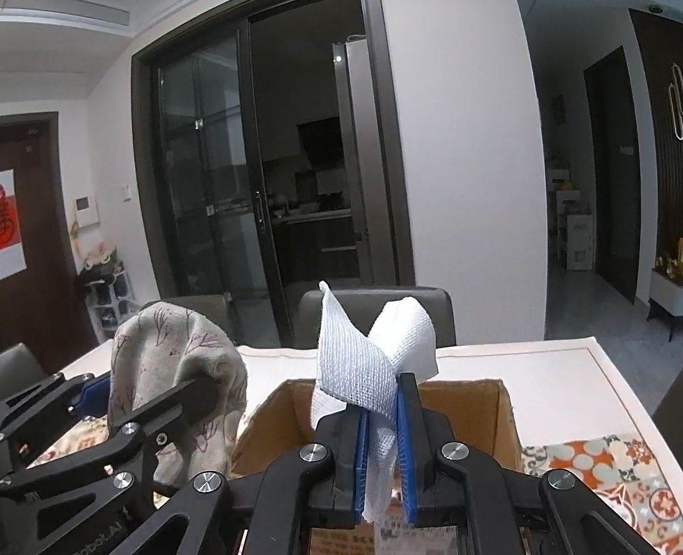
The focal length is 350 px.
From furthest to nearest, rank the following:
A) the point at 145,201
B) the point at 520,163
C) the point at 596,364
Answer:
the point at 145,201 > the point at 520,163 > the point at 596,364

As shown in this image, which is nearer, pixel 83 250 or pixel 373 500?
pixel 373 500

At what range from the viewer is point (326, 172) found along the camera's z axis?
375.9 cm

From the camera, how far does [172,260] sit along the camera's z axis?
204.2cm

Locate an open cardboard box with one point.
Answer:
[499,412]

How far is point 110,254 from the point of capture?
77.51 inches

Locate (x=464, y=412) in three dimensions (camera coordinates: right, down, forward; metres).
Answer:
(0.121, 0.134, 0.313)

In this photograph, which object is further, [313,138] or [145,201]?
[313,138]

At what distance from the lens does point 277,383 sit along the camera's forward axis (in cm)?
64.8

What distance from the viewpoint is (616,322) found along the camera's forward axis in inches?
74.06

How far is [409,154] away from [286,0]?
1.084m

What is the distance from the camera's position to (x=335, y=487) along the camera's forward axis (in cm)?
6.8

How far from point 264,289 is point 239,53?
4.316 feet

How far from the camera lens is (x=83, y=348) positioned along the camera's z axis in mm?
1841

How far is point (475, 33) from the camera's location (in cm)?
110.3

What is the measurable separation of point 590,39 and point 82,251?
14.184 ft

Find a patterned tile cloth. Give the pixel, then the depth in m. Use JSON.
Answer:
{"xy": [624, 468], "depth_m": 0.269}

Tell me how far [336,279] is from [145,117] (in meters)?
2.424

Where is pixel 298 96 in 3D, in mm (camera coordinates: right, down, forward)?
(-513, -1961, 3400)

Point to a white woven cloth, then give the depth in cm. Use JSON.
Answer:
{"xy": [369, 361], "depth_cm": 11.5}
